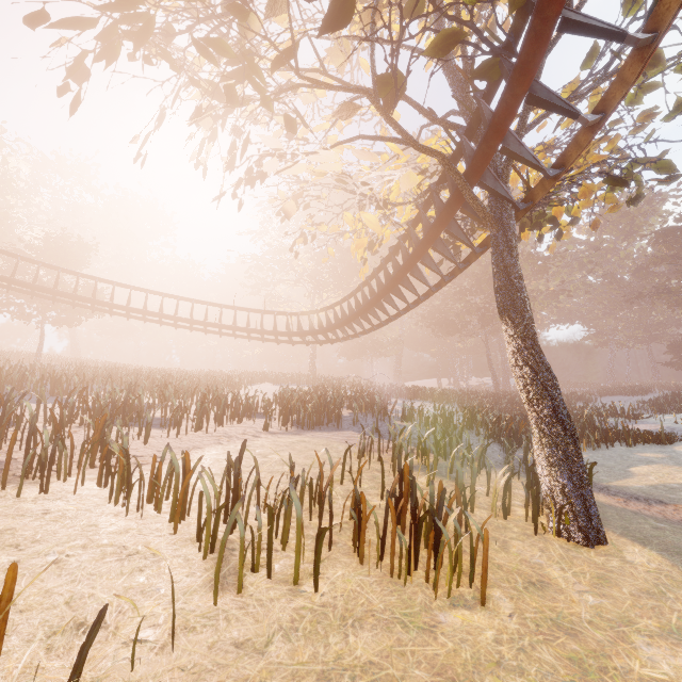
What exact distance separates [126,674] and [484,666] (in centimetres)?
302

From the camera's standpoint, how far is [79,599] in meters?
3.42

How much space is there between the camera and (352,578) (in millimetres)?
4188

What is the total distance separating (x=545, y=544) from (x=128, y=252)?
7131 cm

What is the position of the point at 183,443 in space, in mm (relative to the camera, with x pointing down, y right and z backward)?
(2766, -4228, -9172)

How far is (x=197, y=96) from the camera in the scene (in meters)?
9.84

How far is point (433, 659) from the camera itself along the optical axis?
3104 mm

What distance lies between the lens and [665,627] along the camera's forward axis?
378 centimetres

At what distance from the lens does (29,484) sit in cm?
589

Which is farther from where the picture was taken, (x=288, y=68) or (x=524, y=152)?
(x=288, y=68)

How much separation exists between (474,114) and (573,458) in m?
7.09

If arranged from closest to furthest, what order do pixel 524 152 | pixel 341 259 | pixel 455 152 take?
pixel 524 152
pixel 455 152
pixel 341 259

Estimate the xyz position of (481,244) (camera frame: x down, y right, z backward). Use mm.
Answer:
(-2552, 3708, -9023)

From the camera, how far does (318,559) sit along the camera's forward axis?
3869 mm

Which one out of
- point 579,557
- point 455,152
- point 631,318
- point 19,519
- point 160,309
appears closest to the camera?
point 19,519

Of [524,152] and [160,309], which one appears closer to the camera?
[524,152]

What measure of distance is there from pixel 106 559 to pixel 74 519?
4.36 ft

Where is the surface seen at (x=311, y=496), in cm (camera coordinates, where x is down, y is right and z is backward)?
(253, -48, -556)

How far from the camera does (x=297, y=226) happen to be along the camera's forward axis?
40.5 meters

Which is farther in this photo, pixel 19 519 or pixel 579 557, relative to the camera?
pixel 579 557

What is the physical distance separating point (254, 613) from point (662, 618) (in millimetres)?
4616

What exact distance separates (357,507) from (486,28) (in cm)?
852

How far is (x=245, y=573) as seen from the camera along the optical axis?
13.4ft
